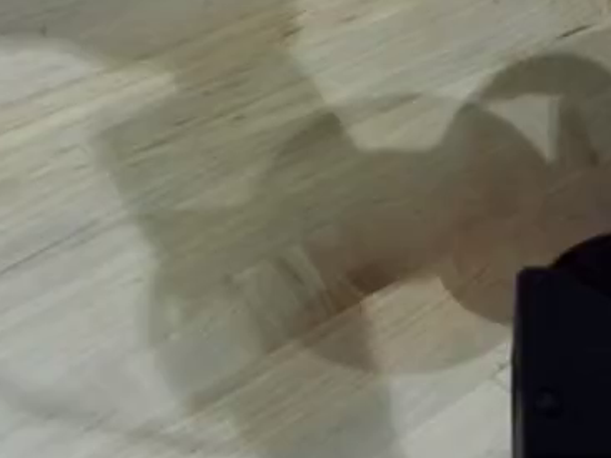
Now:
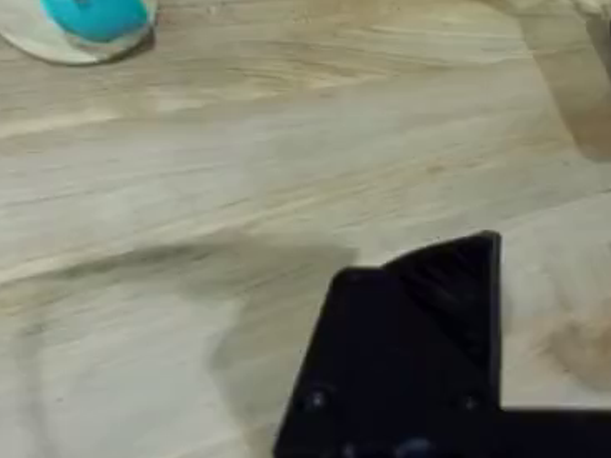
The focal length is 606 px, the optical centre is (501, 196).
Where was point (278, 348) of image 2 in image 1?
[75, 353]
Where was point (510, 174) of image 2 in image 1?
[412, 27]
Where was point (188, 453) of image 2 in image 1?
out of view
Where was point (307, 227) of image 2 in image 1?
[75, 160]
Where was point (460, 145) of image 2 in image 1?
out of view
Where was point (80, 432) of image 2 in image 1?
out of view
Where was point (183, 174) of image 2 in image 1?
out of view
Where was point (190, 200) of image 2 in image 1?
out of view
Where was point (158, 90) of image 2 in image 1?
out of view
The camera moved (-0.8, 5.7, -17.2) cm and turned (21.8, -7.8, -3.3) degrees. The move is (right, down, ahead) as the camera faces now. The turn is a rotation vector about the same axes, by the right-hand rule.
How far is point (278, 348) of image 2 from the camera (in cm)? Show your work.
Match in image 1: (75, 353)
Lens distortion: small
Without the rotation = (75, 353) rotated by (-21.8, 7.8, 3.3) degrees = (111, 584)
Shift in y = 584 − 348 = 236 px
Pixels from centre = 584 − 196 = 388 px
Depth = (focal length × move down − pixels from centre × move ahead) ÷ shift = (606 × 5.7 − 388 × (-17.2)) ÷ 236 = (3454.2 − (-6673.6)) ÷ 236 = 10127.8 ÷ 236 = 42.9 cm
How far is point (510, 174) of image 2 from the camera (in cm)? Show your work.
Match in image 1: (412, 27)
Lens distortion: small
Without the rotation = (412, 27) rotated by (-21.8, 7.8, 3.3) degrees = (500, 260)
Shift in y = 260 − 174 = 86 px
Pixels from centre = 260 − 196 = 64 px
Depth = (focal length × move down − pixels from centre × move ahead) ÷ shift = (606 × 5.7 − 64 × (-17.2)) ÷ 86 = (3454.2 − (-1100.8)) ÷ 86 = 4555 ÷ 86 = 53.0 cm
